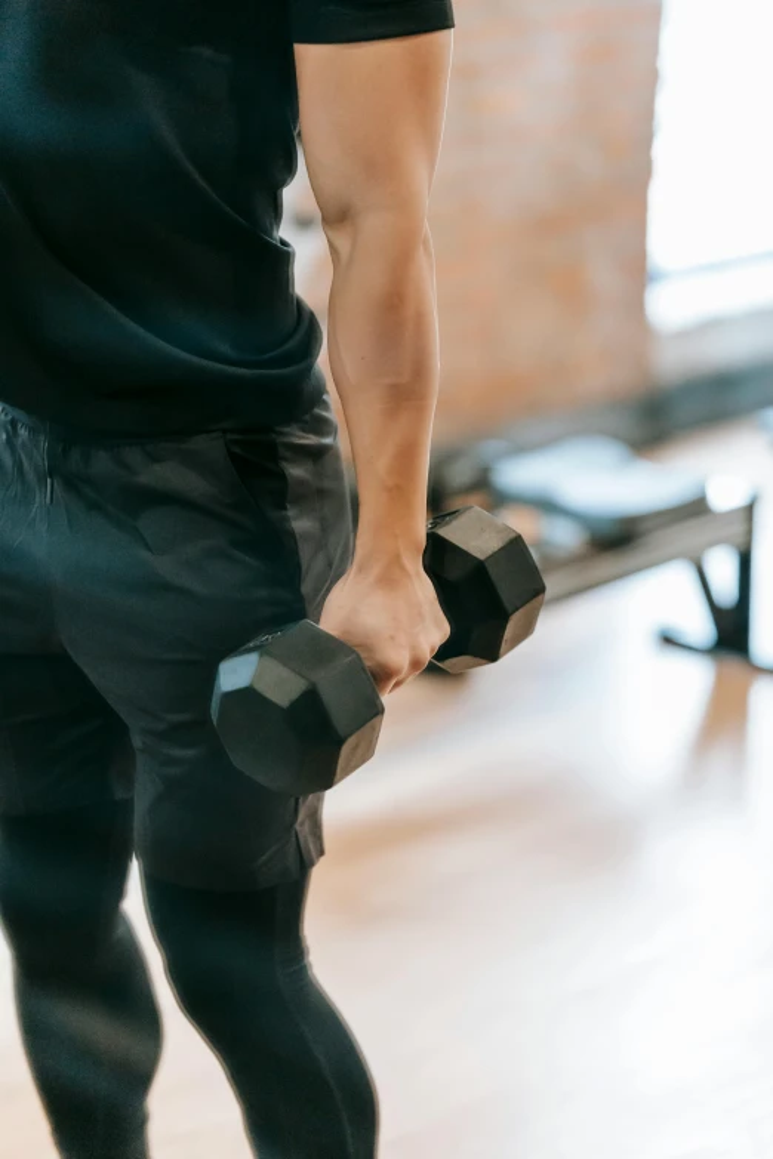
<question>Is the separation between the hexagonal dumbbell near [330, 686] and the camera under 0.9 m? Return JSON.</question>
<answer>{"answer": false}</answer>
<question>is the camera less than 0.8 m away from pixel [91, 335]
Return JSON.</question>
<answer>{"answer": false}</answer>
<question>How far into the scene is pixel [248, 429], counting from the camera? Give it in meters. Return JSON.</question>
<answer>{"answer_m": 1.78}</answer>
<question>is pixel [342, 305] nearer to camera compared to pixel [108, 875]
Return JSON.</question>
<answer>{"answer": true}</answer>
<question>Roughly how far is the hexagonal dumbbell near [330, 686] from pixel [342, 305] in the actual scene? Give it in meters. Return JSON.</question>
<answer>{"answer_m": 0.29}</answer>
